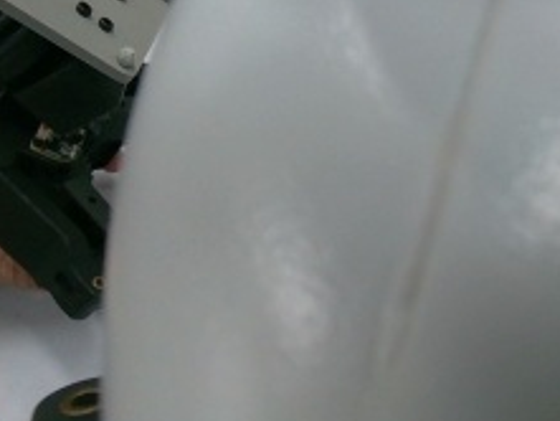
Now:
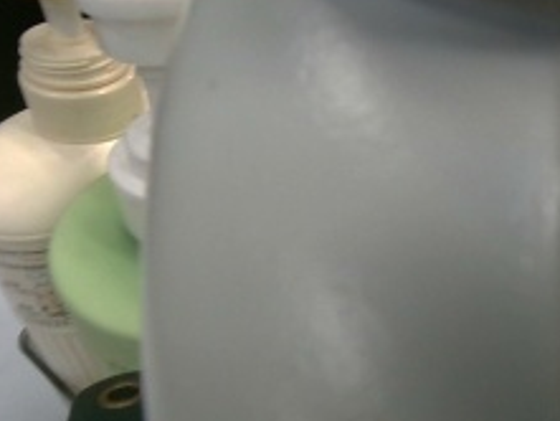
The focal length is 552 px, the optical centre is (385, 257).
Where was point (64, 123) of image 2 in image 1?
out of view
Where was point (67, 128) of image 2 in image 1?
out of view
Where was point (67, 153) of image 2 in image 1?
out of view
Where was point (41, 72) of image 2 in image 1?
out of view
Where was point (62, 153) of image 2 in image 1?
out of view
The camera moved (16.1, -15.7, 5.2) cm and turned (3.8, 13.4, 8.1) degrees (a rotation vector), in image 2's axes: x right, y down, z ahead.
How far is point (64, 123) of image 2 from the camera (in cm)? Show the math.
Match in image 1: out of view, so can't triangulate
Depth by eye ≈ 17.7 cm
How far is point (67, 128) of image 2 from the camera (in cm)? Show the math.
Match in image 1: out of view, so can't triangulate
Depth by eye ≈ 17.7 cm
